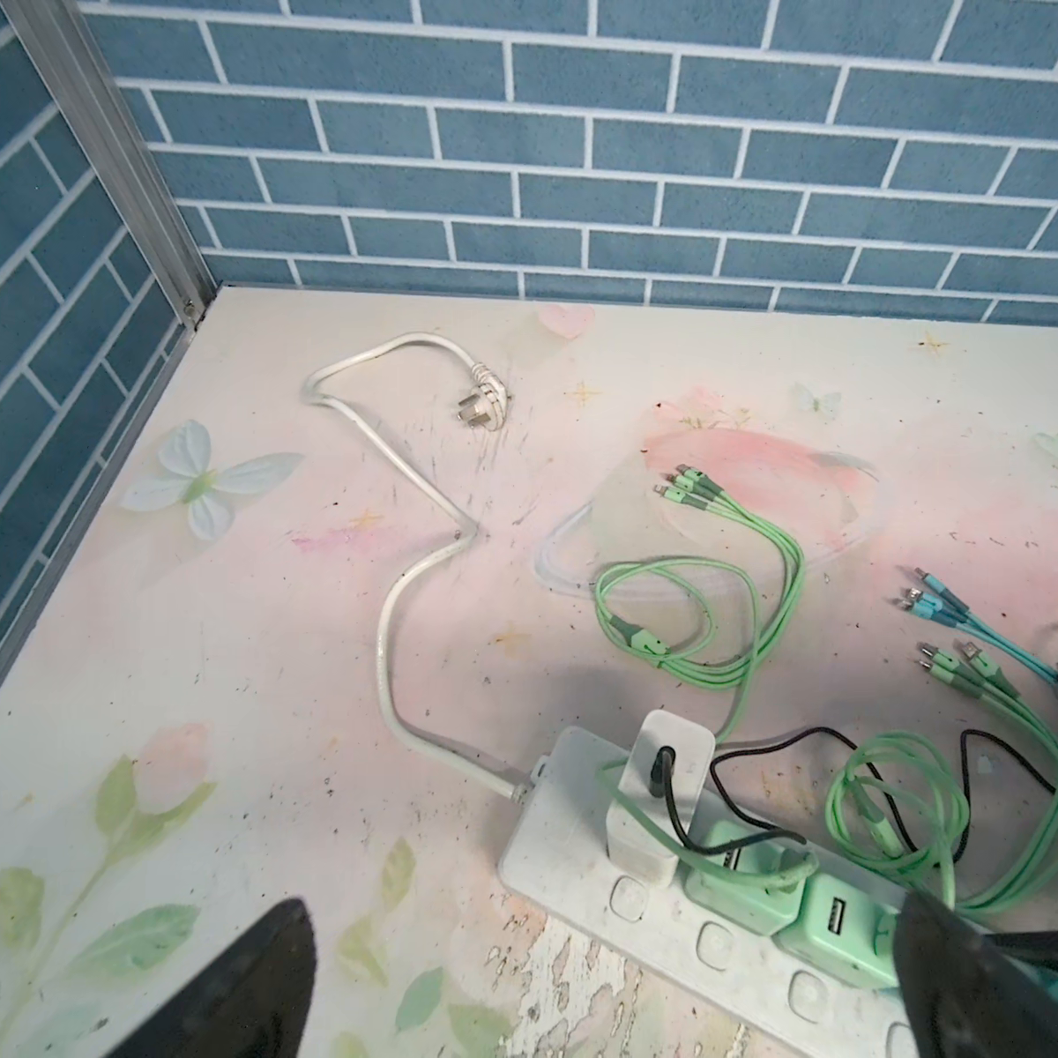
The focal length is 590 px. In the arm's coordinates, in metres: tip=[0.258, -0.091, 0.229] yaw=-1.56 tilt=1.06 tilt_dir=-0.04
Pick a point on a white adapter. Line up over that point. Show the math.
White adapter: pixel (642, 857)
Going straight down, the gripper lands at: (556, 979)
Error right in the image ≈ 0.031 m
Error up in the image ≈ 0.037 m
Image right, in the arm's axes = (cos(yaw), sin(yaw)) = (cos(-1.56), sin(-1.56)) = (0.011, -1.000)
Image up, in the arm's axes = (-sin(yaw), cos(yaw)) = (1.000, 0.011)
Move = error right × image right + error up × image up = 0.031 × (0.011, -1.000) + 0.037 × (1.000, 0.011) = (0.037, -0.031) m
Target = tip + move = (0.258, -0.091) + (0.037, -0.031) = (0.295, -0.122) m
Length of the move = √(0.037² + (-0.031)²) = 0.048 m
Lined up already (within 0.02 m)? 0.048 ≥ 0.02, so no
